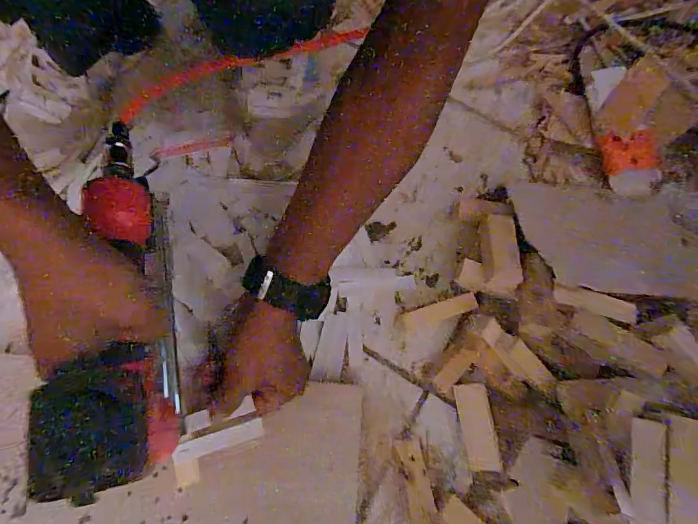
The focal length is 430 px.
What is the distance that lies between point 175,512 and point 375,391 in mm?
207

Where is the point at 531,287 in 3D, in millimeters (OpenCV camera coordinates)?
(164, 23, 408)

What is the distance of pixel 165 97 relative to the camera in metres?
0.416

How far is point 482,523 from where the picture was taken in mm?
381

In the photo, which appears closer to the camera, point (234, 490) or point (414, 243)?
point (234, 490)

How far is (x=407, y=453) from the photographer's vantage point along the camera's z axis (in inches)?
15.81

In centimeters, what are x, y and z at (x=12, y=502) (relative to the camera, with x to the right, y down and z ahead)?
(-29.0, 20.7, 33.9)

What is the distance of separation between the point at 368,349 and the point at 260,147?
0.761 ft

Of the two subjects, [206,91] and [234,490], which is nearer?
[234,490]

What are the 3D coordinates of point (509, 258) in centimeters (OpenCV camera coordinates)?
(15.2, -0.3, 42.7)

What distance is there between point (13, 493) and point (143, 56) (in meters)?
0.415

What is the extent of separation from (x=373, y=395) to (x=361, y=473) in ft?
0.228

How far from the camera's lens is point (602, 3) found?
0.502 meters

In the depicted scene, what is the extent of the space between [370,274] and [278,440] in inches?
7.17

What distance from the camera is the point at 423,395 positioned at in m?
0.417

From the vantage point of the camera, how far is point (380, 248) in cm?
45.3

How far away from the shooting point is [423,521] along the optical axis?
387 mm

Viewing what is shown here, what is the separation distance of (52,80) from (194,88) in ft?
0.447

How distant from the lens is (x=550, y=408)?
381mm

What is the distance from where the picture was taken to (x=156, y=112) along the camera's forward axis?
0.416m

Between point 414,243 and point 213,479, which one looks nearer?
point 213,479
